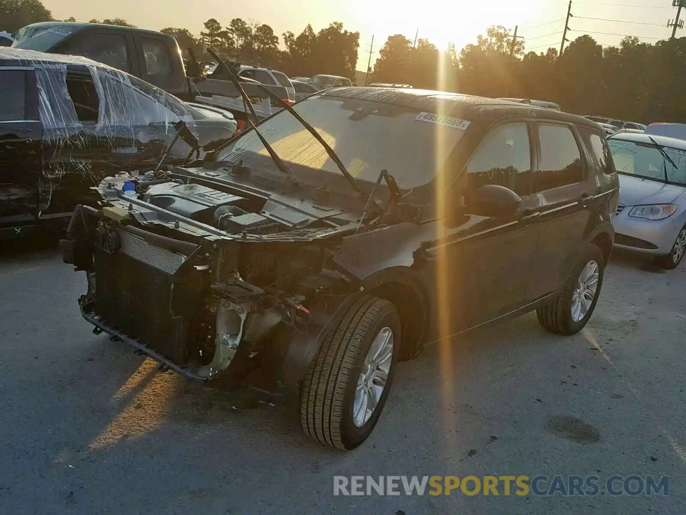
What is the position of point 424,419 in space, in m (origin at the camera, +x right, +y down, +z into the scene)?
(0.49, 0.98, 3.82)

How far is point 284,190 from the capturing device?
3.95 metres

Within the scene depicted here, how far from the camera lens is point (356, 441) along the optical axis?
335cm

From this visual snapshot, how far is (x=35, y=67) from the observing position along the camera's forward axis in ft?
18.7

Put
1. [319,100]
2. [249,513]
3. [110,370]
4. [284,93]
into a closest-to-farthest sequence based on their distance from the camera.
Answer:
[249,513]
[110,370]
[319,100]
[284,93]

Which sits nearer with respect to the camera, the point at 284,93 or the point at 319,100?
the point at 319,100

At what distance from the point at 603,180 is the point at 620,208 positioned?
332 cm

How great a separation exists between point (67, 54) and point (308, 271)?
23.6 feet

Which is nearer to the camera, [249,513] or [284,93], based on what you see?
[249,513]

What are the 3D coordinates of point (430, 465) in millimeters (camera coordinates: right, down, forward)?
(470, 1110, 3383)

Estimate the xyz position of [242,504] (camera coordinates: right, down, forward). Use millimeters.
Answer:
(-460, 1131, 2889)

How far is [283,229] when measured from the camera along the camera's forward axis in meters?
3.33

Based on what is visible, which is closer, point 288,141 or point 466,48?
point 288,141

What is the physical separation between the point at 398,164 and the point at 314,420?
1.66 metres

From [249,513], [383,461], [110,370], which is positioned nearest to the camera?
[249,513]

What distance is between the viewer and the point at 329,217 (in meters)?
3.51

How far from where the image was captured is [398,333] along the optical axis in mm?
3521

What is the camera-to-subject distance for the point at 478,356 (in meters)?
4.84

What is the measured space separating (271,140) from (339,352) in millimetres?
2006

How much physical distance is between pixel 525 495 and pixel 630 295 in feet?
14.5

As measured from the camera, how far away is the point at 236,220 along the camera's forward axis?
10.8ft

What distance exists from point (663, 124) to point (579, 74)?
4077 centimetres

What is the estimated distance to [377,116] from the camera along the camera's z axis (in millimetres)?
4285
